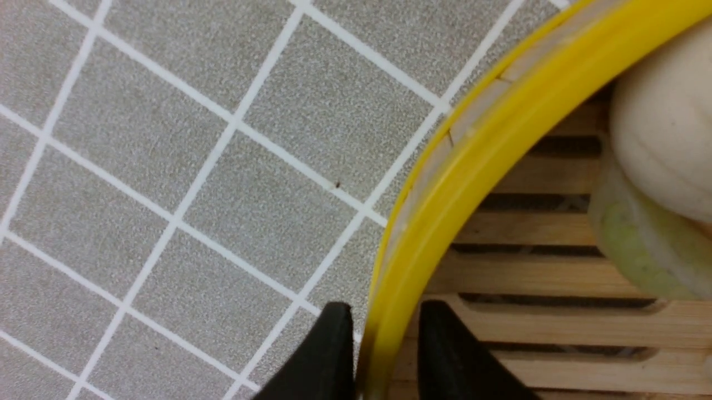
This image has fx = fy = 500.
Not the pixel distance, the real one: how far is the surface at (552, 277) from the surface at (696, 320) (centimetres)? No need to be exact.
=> 4 cm
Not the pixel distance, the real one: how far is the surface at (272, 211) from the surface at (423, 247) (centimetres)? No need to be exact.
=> 8 cm
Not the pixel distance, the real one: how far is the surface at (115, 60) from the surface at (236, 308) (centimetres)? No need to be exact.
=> 9 cm
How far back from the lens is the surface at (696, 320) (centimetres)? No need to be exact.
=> 13 cm
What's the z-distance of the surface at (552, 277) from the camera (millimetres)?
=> 132 mm
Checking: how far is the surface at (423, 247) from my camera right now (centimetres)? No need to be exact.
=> 9 cm
